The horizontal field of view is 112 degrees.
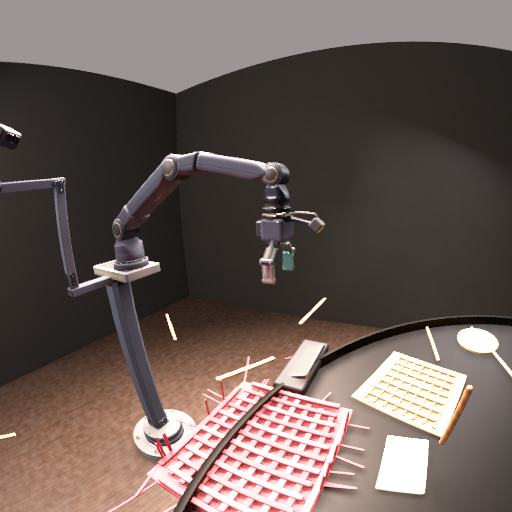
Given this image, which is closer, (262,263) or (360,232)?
(262,263)

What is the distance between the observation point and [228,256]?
2.85 metres

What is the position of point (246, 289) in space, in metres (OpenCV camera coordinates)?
(-0.103, 0.364, 2.833)

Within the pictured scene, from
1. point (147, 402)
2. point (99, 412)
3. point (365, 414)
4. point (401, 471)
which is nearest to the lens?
point (401, 471)

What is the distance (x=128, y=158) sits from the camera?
2.32m

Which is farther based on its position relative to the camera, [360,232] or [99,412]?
[360,232]

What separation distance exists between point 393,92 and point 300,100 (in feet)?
2.76

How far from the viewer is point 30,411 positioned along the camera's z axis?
108.8cm

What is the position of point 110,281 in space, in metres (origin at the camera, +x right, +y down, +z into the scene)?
(-0.513, 0.090, 0.825)

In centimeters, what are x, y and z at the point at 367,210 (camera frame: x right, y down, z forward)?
(93.3, -38.1, 203.9)

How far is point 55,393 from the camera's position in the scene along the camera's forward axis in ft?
4.37

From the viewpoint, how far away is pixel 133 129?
2311 mm

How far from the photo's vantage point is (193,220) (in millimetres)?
2991

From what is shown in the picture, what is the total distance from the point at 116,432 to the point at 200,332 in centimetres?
129.7

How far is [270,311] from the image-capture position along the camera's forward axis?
274.3cm

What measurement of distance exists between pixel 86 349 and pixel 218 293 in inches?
63.62

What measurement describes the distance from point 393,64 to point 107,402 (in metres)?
3.37

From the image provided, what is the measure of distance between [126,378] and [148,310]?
1.15m

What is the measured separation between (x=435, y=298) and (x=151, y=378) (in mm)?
2202

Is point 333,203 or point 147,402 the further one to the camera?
point 333,203

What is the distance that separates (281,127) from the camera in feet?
7.31

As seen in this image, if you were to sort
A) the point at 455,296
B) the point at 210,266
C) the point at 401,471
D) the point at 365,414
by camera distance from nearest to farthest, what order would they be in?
the point at 401,471, the point at 365,414, the point at 455,296, the point at 210,266

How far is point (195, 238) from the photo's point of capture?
9.961 feet
